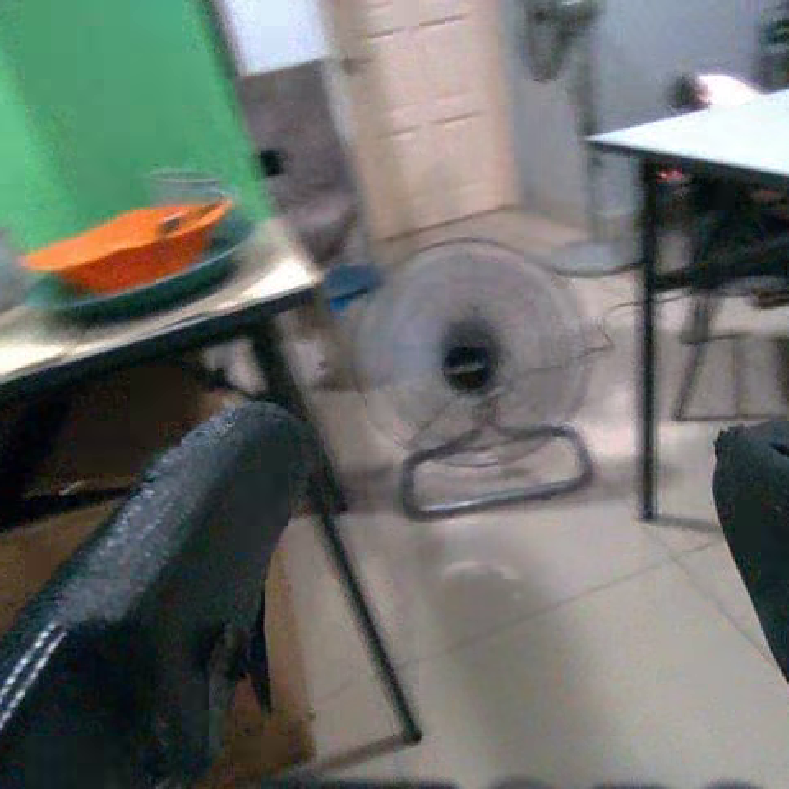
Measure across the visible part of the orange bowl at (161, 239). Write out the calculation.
Real size: about 15.7 cm
Endpoints: (56, 274), (220, 220)
Size in pixels = sqrt((220 - 56)^2 + (274 - 220)^2) = 173 px
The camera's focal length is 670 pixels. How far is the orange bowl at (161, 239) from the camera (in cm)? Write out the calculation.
Depth = focal length * real size / size in pixels = 670 * 15.7 / 173 = 60.8 cm
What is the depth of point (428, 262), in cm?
117.1
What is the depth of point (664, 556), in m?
1.13
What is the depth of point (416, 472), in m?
1.46
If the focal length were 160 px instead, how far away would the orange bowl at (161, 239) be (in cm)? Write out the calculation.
Depth = focal length * real size / size in pixels = 160 * 15.7 / 173 = 14.5 cm
